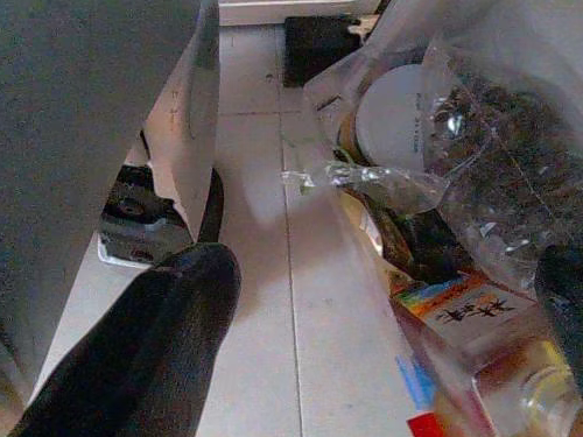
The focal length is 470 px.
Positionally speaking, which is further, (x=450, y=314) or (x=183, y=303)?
(x=450, y=314)

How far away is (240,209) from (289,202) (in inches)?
2.28

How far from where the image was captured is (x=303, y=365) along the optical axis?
1.779 ft

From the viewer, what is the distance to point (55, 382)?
0.203ft

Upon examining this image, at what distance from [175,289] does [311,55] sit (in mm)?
484

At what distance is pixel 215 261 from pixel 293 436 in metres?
0.491

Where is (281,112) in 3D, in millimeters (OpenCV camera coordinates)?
(-11, -122, 546)

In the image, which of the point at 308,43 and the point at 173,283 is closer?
the point at 173,283

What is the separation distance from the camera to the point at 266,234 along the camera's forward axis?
21.99 inches

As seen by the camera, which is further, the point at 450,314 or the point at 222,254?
the point at 450,314

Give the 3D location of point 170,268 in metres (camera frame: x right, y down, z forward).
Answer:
(-0.020, 0.008, 0.081)

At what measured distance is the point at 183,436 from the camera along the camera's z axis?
0.243ft

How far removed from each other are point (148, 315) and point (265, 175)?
494 millimetres

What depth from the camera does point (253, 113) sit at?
54.6cm

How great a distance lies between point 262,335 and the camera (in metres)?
0.550

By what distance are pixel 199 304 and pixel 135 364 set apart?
1.7 centimetres

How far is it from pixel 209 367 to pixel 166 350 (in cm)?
2.3

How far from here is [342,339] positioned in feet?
1.792

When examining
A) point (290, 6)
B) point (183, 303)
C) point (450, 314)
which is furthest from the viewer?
point (290, 6)

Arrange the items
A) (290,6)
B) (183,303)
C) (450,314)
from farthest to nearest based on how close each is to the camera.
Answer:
1. (290,6)
2. (450,314)
3. (183,303)

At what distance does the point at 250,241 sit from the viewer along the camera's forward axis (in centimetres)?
55.7

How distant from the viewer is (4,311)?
0.299ft

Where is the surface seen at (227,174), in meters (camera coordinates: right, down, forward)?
(-0.074, -0.052, 0.558)
